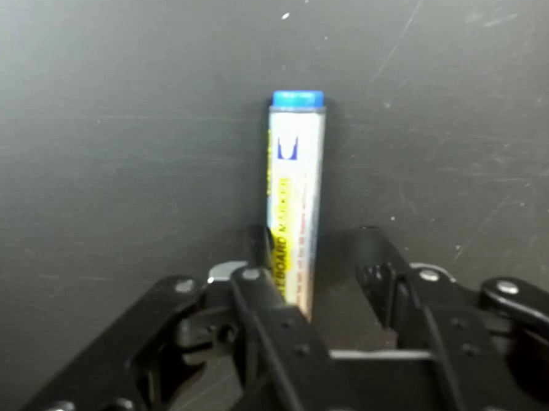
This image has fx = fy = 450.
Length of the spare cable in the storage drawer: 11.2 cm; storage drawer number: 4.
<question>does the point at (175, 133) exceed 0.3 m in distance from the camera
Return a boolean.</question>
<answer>false</answer>
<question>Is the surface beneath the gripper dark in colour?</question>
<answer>Yes, the surface is dark.</answer>
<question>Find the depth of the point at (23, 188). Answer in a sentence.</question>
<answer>Looking through the camera, the point at (23, 188) is about 0.163 m away.</answer>
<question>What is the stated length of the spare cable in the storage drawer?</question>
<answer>11.2 cm</answer>
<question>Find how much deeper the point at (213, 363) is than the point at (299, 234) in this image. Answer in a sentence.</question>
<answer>Compared with the point at (299, 234), the point at (213, 363) is farther from the lens by 0.031 m.</answer>
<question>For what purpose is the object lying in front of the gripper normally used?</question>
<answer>It is normally used for writing or drawing on a whiteboard.</answer>
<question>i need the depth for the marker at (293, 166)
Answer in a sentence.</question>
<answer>The photo places the marker at (293, 166) at a depth of 0.150 m.</answer>
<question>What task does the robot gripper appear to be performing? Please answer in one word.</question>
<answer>Grasping</answer>
